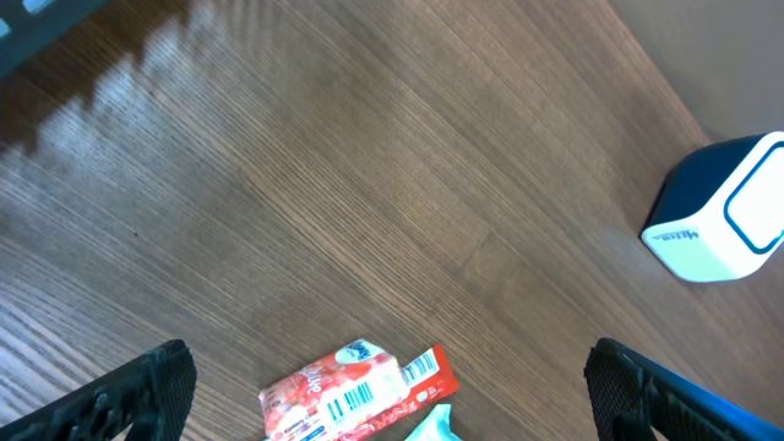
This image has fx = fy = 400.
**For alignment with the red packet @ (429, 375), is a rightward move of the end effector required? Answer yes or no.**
Yes

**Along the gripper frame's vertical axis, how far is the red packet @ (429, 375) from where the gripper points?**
14.2 centimeters down

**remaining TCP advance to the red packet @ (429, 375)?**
12.7 centimeters

